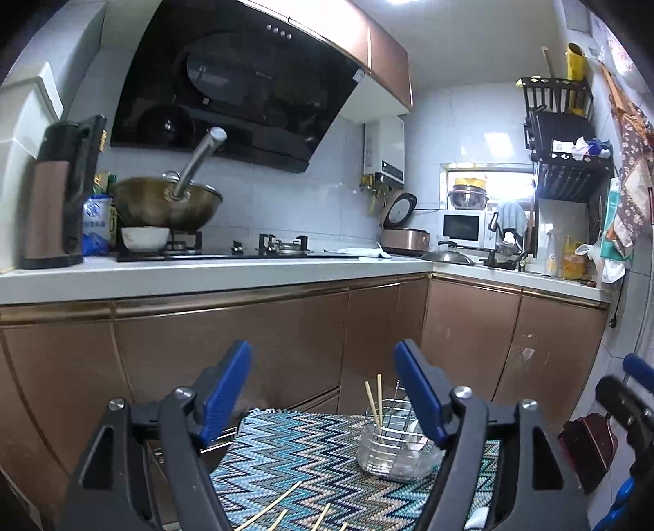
- I want to know how far point (378, 297) is from the camera.
- around 803 millimetres
- Point (420, 242) is how far from the camera?
- around 1470 millimetres
- Range to point (317, 66)?
- around 712 millimetres
